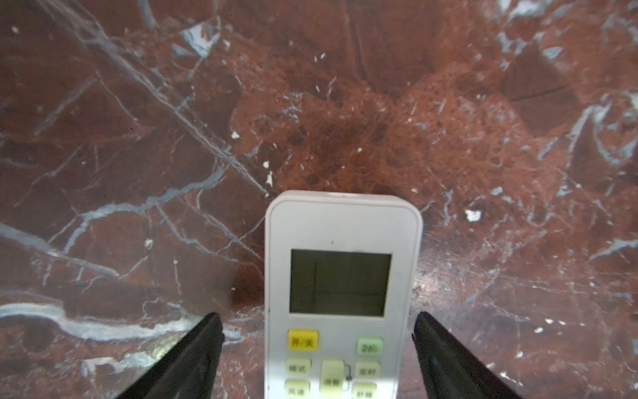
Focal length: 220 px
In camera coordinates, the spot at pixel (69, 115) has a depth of 9 centimetres.
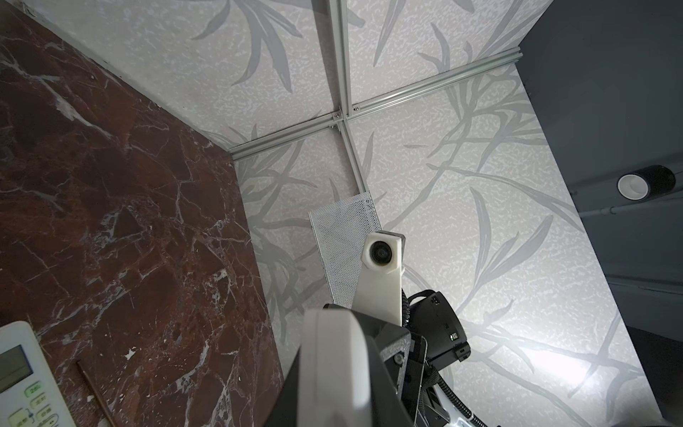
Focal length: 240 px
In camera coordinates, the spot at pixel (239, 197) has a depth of 71 centimetres.
